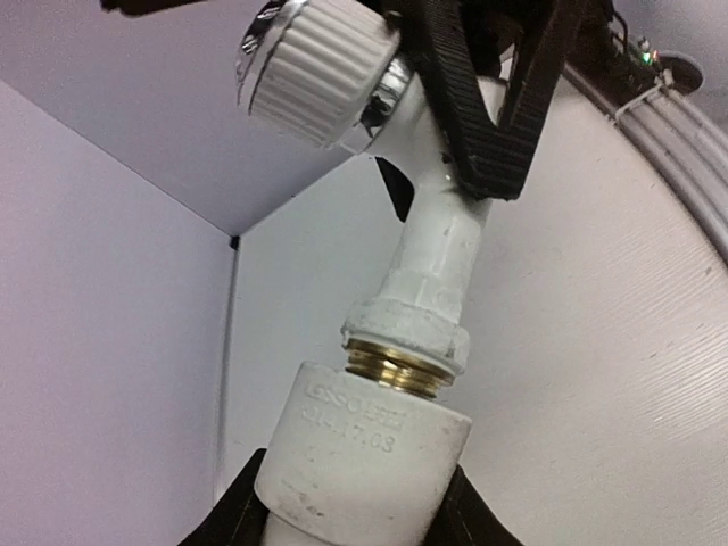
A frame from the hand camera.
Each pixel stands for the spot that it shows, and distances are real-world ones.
Please determine how far apart pixel <688, 282> and pixel <354, 135> are. Roughly is fine.
36 centimeters.
Give me the range from the camera to the fitting seen at <364, 455>. Roughly is fine.
6 centimeters.
Pixel <528, 375> vs the tap seen at <438, 256>: is the first one farther from the camera? Reply YES or NO.
YES.
Verify: pixel <688, 282> has smaller depth from the camera than pixel <354, 135>. Reply YES or NO.
NO.
How far away from the viewer does pixel <512, 262> sit? Roughly is fine.
40 centimeters.
Estimate the distance from the camera to pixel <488, 278>. Roughly is fine.
42 centimeters.
Is pixel <102, 346> less than 100 centimeters from the camera? Reply YES or NO.
YES.
I need the actual distance from the tap seen at <438, 256> to the fitting seen at <364, 455>, not the on-screen one. Roughly is fine.
4 centimeters.
